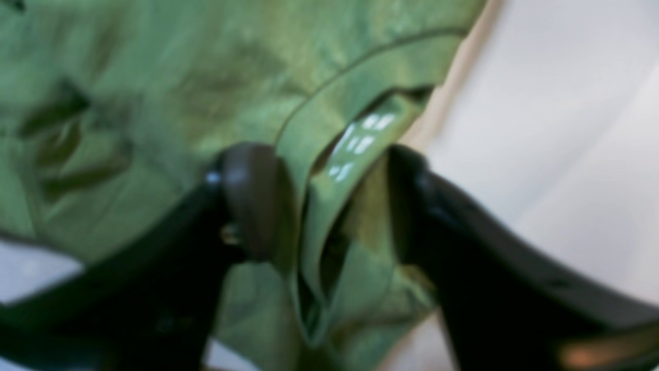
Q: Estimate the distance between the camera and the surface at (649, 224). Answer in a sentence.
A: Looking through the camera, the surface at (649, 224) is about 0.178m away.
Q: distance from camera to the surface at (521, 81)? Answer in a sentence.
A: The range from the camera to the surface at (521, 81) is 0.151m.
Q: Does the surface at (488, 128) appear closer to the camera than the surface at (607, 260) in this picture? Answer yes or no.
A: Yes.
